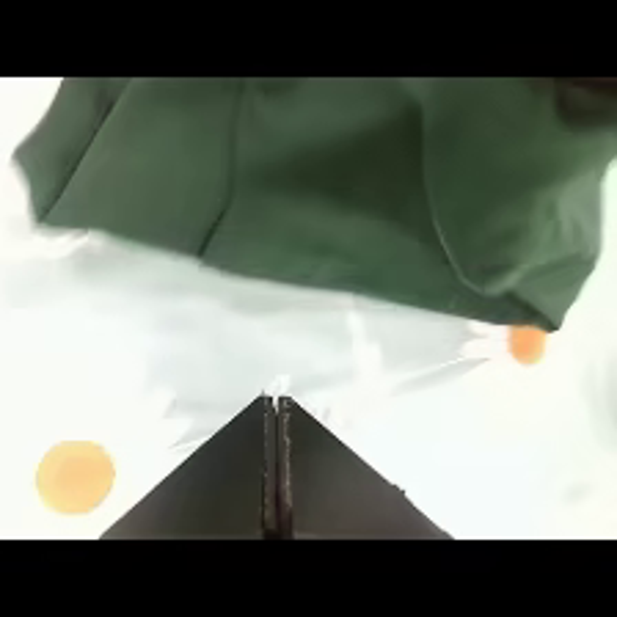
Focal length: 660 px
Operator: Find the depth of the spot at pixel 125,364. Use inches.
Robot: Approx. 13.0 inches.
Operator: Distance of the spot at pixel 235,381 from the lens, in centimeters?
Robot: Approx. 35.9 centimeters.
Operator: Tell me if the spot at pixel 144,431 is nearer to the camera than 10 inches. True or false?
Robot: False.
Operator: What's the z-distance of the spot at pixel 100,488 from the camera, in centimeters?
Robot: Approx. 32.5 centimeters.
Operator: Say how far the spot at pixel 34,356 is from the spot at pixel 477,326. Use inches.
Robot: Approx. 11.0 inches.
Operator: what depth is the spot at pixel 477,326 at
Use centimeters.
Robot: Approx. 44.3 centimeters.
